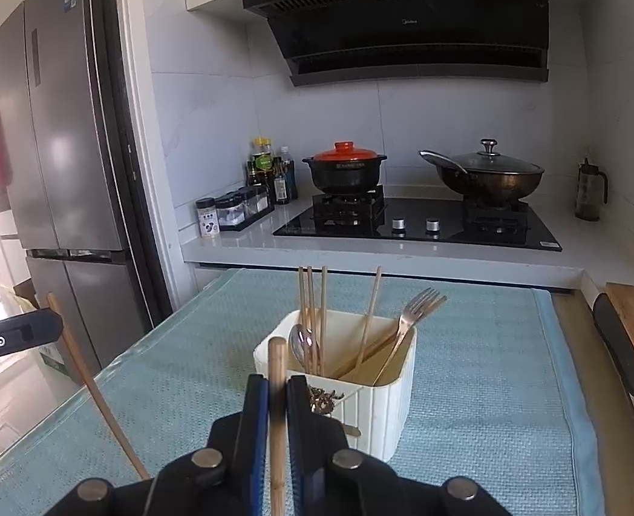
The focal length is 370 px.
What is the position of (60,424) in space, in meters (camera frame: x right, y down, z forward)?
(-0.386, 0.250, 0.425)

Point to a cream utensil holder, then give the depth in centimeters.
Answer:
(381, 413), 33.3 centimeters

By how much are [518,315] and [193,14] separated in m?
1.206

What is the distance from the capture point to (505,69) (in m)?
0.960

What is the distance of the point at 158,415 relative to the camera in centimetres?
46.1

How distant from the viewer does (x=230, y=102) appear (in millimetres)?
1190

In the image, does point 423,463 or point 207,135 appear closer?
point 423,463

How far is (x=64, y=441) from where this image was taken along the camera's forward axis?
1.288ft

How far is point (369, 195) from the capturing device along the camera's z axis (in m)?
1.087

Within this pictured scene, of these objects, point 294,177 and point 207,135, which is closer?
point 207,135

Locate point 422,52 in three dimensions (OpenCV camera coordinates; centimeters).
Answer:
(34.8, -64.9, 102.0)

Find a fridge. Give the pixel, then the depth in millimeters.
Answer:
(69, 158), 973 millimeters

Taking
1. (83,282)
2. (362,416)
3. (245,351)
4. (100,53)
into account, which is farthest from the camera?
(83,282)

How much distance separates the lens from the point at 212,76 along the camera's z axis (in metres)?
1.082

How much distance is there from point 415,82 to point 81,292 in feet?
4.716

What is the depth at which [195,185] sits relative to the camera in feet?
3.437

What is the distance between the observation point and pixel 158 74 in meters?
0.852

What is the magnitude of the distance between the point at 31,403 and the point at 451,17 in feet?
8.594

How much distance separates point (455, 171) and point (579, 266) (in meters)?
0.379
